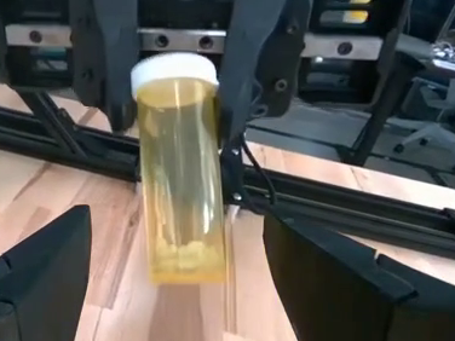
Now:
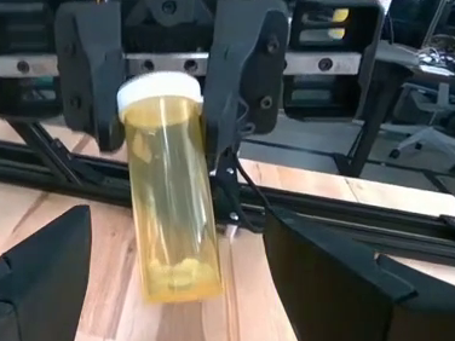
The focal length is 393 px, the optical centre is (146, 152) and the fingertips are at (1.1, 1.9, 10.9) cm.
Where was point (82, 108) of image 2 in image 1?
[94, 82]
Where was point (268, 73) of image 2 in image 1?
[285, 54]
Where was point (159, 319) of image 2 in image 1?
[156, 292]
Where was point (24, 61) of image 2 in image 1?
[37, 30]
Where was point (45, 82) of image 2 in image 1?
[57, 53]
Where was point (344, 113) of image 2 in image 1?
[358, 99]
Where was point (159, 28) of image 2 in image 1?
[175, 2]
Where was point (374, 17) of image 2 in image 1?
[400, 1]
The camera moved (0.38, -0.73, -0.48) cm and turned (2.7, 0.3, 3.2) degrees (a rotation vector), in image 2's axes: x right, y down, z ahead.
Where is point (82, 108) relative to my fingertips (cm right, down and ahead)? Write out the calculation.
Match in image 1: (94, 82)
Lens distortion: small
Corrected for the turn = (94, 82) rotated by (-2.7, -0.3, -3.2) degrees = (89, 104)
Disparity in x = 89 - 82 = 7 px, too small to triangulate
Depth ≈ 18.3 cm
Right of the camera = (x - centre x) * depth / focal length = (82 - 146) * 18.3 / 393 = -3.0 cm
Down from the camera = (y - centre y) * depth / focal length = (108 - 152) * 18.3 / 393 = -2.0 cm
From the fingertips = (right, down, depth) - fingertips = (-3.0, -2.0, 18.3) - (1.1, 1.9, 10.9) = (-4.1, -3.9, 7.4) cm
Between the fingers? no
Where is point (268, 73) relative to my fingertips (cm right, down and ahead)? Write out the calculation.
Match in image 1: (285, 54)
Lens distortion: small
Corrected for the turn = (285, 54) rotated by (-2.7, -0.3, -3.2) degrees = (276, 66)
Disparity in x = 276 - 268 = 8 px, too small to triangulate
Depth ≈ 17.1 cm
Right of the camera = (x - centre x) * depth / focal length = (268 - 146) * 17.1 / 393 = 5.3 cm
Down from the camera = (y - centre y) * depth / focal length = (73 - 152) * 17.1 / 393 = -3.4 cm
From the fingertips = (right, down, depth) - fingertips = (5.3, -3.4, 17.1) - (1.1, 1.9, 10.9) = (4.2, -5.3, 6.2) cm
Between the fingers? no
